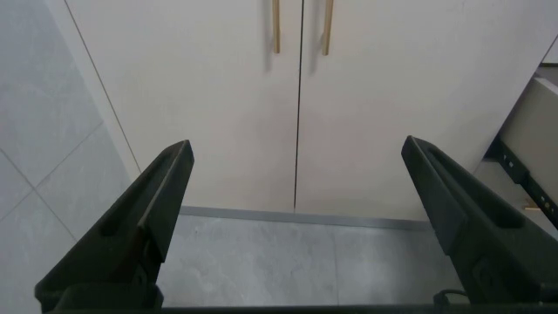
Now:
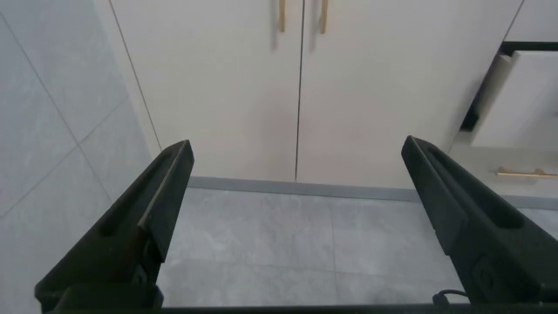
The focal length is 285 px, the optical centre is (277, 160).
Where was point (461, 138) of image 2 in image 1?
[484, 168]
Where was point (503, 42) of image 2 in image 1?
[541, 64]
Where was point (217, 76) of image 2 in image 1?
[202, 101]
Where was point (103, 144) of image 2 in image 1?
[68, 182]
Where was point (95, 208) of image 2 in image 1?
[59, 258]
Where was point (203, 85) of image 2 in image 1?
[186, 110]
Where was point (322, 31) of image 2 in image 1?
[324, 53]
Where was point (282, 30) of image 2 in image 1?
[276, 52]
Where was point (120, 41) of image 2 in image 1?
[87, 62]
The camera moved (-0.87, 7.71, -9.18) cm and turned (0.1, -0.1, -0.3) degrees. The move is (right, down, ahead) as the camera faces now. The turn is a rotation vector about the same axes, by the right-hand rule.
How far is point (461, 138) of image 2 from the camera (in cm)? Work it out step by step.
In image 1: (484, 168)
Lens distortion: small
Without the rotation = (484, 168) rotated by (-0.1, 0.1, 0.3) degrees = (485, 170)
Parallax in y = 170 - 138 = 32 px
Pixels from centre = 170 - 160 = 10 px
Depth = (focal length × move down - pixels from centre × move ahead) / parallax = (285 × 7.71 - 10 × (-9.18)) / 32 = (2197.35 - (-91.8)) / 32 = 2289.15 / 32 = 71.5 cm
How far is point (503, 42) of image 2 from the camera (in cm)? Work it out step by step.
In image 1: (541, 64)
Lens distortion: too large to triangulate
Estimated depth ≈ 55.1 cm
